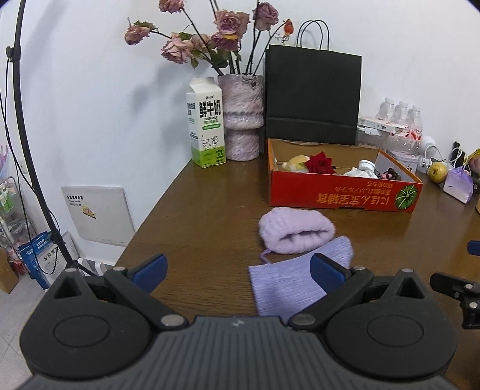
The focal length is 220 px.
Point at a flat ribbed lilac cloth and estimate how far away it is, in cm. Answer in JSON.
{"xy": [297, 282], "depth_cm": 24.3}
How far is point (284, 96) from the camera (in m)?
0.528
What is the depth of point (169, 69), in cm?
61.1
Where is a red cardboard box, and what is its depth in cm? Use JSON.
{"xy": [344, 193], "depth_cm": 37.7}
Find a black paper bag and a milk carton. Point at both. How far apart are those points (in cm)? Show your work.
Black paper bag: at (312, 95), depth ≈ 51.7 cm
Milk carton: at (205, 122), depth ≈ 53.1 cm
Offset across the image ≈ 28.6 cm
Depth offset = 53.1 - 51.7 = 1.4 cm
Distance = sqrt(offset across the image^2 + depth offset^2) = sqrt(28.6^2 + 1.4^2) = 28.6 cm
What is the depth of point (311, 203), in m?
0.396
